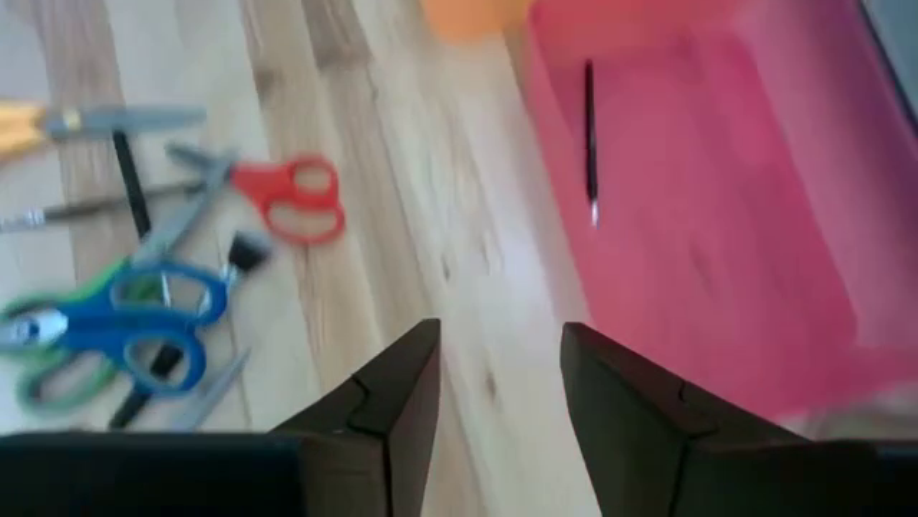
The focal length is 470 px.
Would you say the scissors at (294,194) is to the right of my fingertips? (yes/no)
no
Which direction, right or left, would a robot push the pink tray at (746,289) to get it to the scissors at (294,194)?
left
Hey, in this wrist-cam shot, is the pink tray at (746,289) down or up from the scissors at (294,194)?
down
